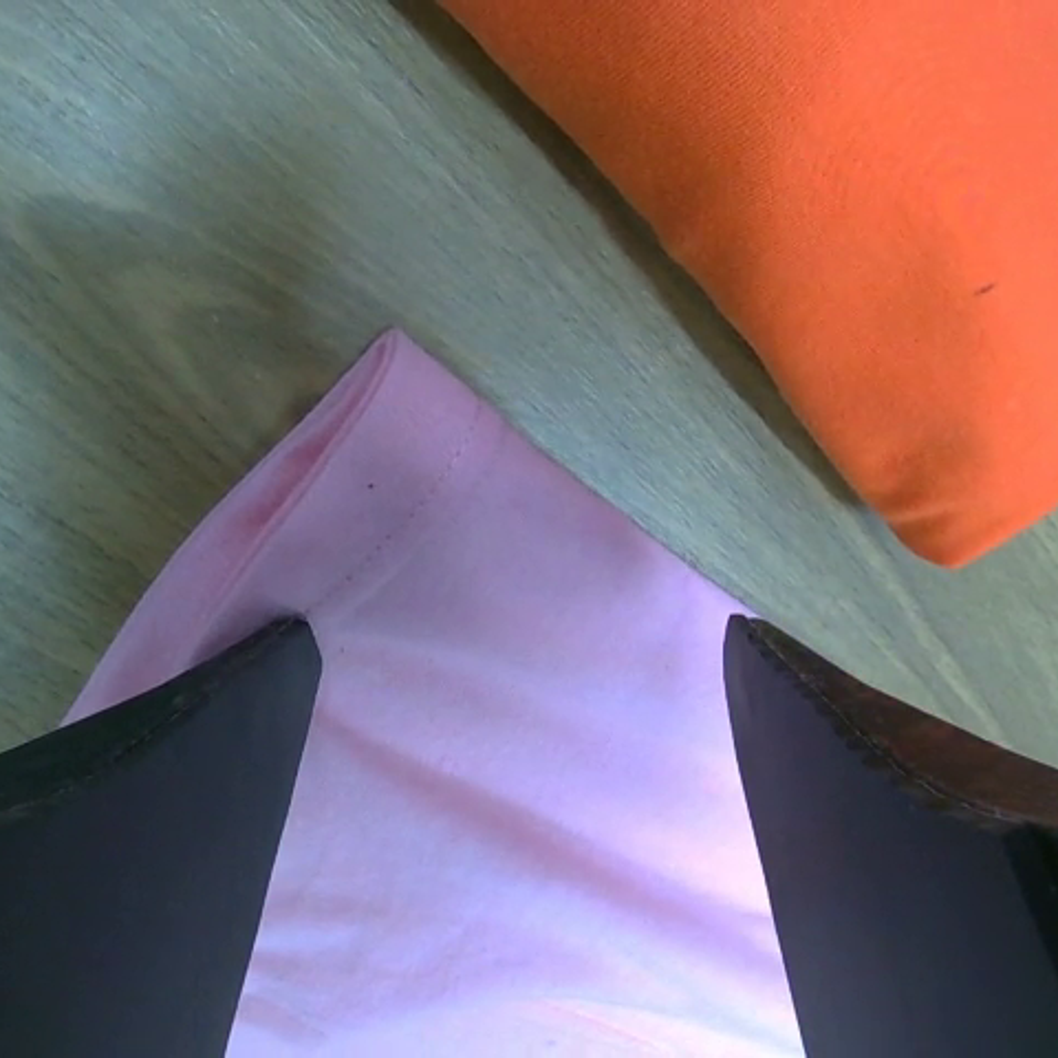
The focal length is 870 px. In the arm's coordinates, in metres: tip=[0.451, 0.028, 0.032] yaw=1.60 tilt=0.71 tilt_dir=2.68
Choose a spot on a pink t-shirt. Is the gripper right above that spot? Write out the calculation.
Pink t-shirt: at (516, 869)
Going straight down, the gripper lands at: (492, 611)
Offset right in the image ≈ 0.005 m
Offset up in the image ≈ -0.060 m
Image right, in the arm's axes = (cos(yaw), sin(yaw)) = (cos(1.60), sin(1.60)) = (-0.029, 1.000)
Image up, in the arm's axes = (-sin(yaw), cos(yaw)) = (-1.000, -0.029)
Move = offset right × image right + offset up × image up = 0.005 × (-0.029, 1.000) + (-0.060) × (-1.000, -0.029) = (0.060, 0.007) m
Target = tip + move = (0.451, 0.028) + (0.060, 0.007) = (0.511, 0.035) m
Length of the move = √(0.060² + 0.007²) = 0.060 m
Lined up (within 0.02 m)? 0.060 ≥ 0.02, so no
